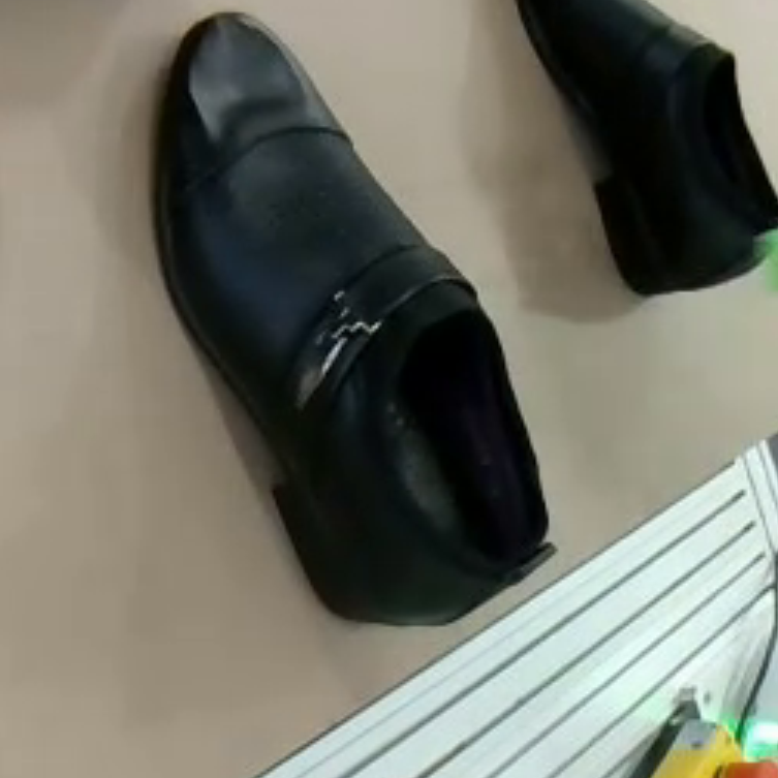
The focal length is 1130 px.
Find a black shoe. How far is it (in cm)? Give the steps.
Pixel: (333, 320)
Opposite edges: (222, 373), (447, 261)
Size in pixels = sqrt((447 - 222)^2 + (373 - 261)^2) = 251 px
Real size: about 10.0 cm
Depth = focal length * real size / size in pixels = 1130 * 10.0 / 251 = 45.0 cm
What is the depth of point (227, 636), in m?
0.451
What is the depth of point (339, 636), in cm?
49.1
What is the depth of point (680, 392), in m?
0.690
